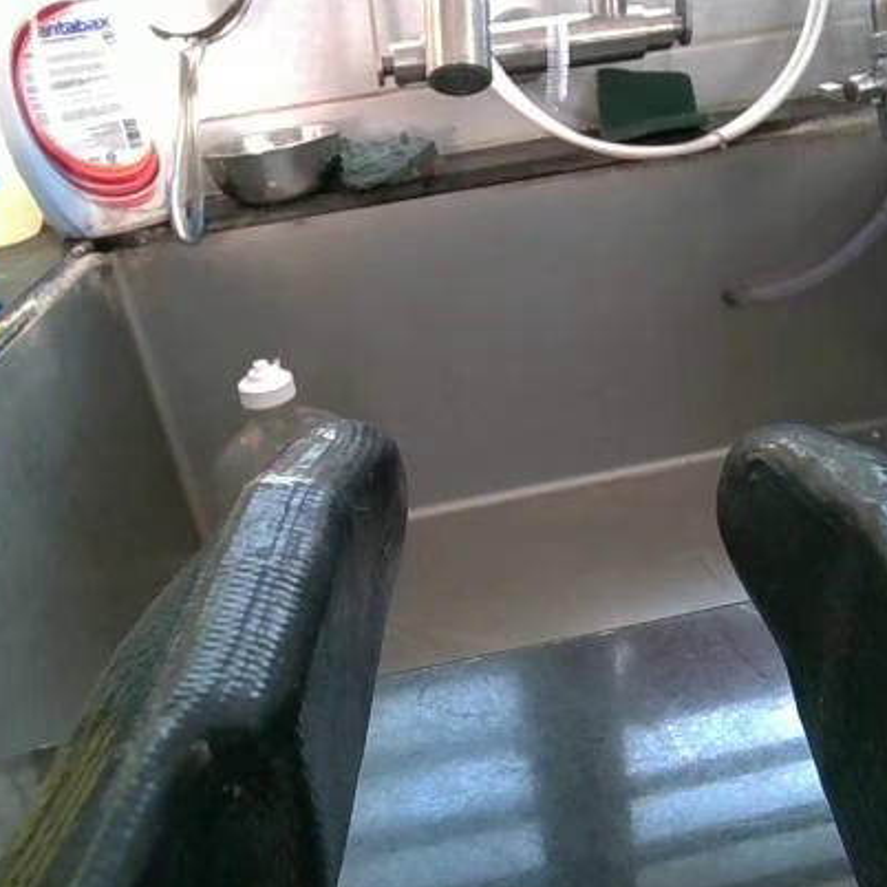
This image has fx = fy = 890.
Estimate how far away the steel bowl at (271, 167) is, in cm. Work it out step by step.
Physical span ≈ 7.0 cm
Edges: (214, 178), (335, 155)
Apparent span = √((335 - 214)² + (178 - 155)²) = 123 px
Distance from the camera = focal length · physical span / apparent span = 890 · 7.0 / 123 = 50.7 cm
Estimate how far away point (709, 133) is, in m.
0.53
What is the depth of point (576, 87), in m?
0.55
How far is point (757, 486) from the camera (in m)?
0.09
